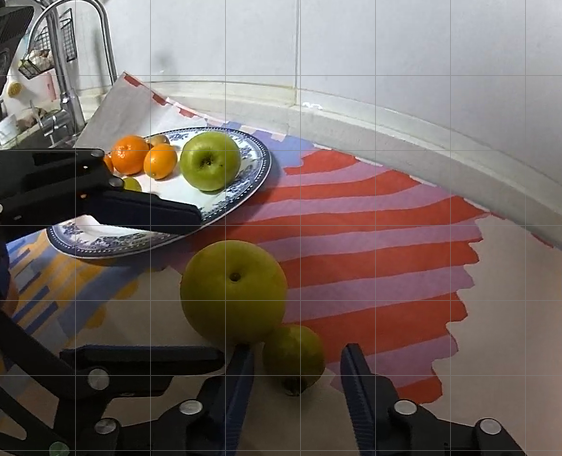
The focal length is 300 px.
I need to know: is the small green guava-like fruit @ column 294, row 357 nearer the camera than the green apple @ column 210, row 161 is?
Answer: yes
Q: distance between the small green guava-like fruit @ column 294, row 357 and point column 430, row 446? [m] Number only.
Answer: 0.07
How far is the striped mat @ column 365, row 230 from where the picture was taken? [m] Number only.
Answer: 0.20
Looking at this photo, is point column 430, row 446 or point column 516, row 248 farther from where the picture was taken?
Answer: point column 516, row 248
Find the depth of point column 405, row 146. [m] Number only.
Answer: 0.24
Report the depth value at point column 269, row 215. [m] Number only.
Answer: 0.22
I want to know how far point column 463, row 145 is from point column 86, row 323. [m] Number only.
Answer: 0.31
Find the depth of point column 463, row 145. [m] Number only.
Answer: 0.21
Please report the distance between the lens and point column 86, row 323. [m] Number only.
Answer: 0.15
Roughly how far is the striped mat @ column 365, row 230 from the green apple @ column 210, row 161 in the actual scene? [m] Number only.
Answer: 0.13
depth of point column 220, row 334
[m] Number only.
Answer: 0.11
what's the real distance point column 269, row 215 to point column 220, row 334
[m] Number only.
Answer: 0.12
